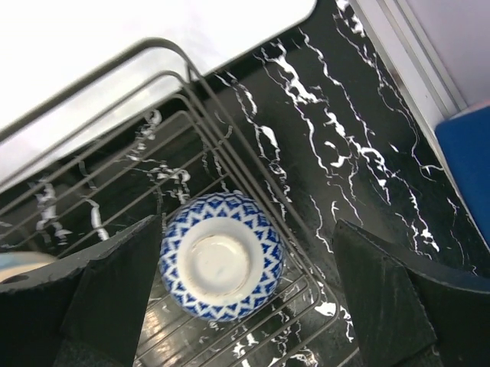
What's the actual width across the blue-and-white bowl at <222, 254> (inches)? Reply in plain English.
I'd say 3.9 inches.
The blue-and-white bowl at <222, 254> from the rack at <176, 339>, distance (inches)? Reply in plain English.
5.3 inches or so.
